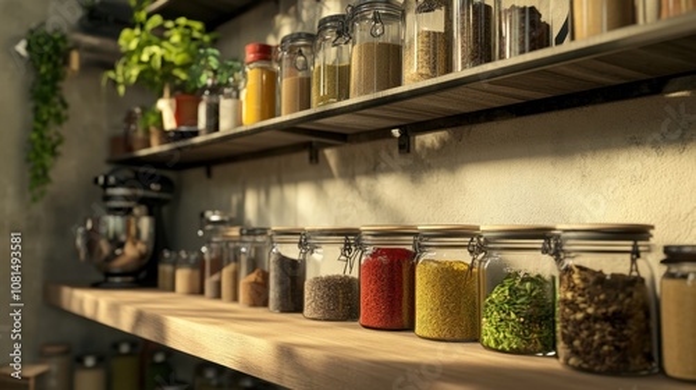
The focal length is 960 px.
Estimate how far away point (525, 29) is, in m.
1.366
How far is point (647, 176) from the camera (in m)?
1.387
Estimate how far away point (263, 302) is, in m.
1.752
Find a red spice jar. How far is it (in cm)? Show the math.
Pixel: (387, 276)
Opposite edges: (387, 226), (387, 329)
Size in pixels = 329 - 226 = 103 px
Actual size ≈ 16.1 cm
Distance = focal length · actual size / size in pixels = 960 · 16.1 / 103 = 150.1 cm
